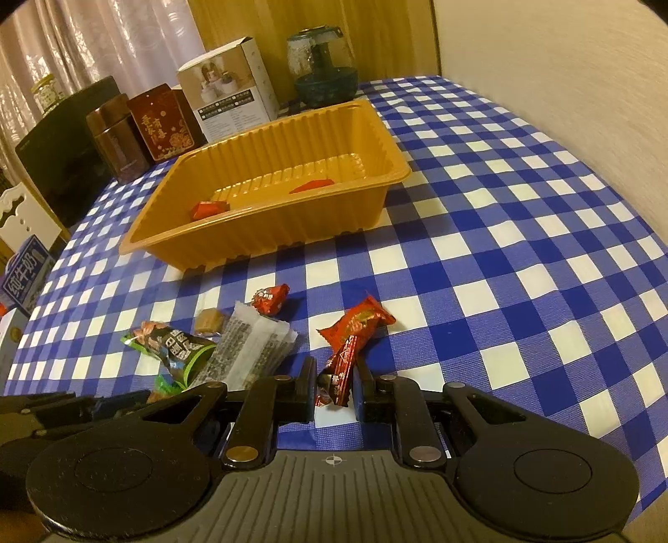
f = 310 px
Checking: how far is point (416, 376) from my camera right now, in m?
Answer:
about 0.182 m
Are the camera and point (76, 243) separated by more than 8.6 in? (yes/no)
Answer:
yes
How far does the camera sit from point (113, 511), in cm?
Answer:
about 3.3 cm
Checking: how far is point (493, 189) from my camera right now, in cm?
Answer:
about 28.1 cm
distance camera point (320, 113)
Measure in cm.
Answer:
about 34.7 cm
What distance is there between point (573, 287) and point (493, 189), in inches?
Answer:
about 5.5 in
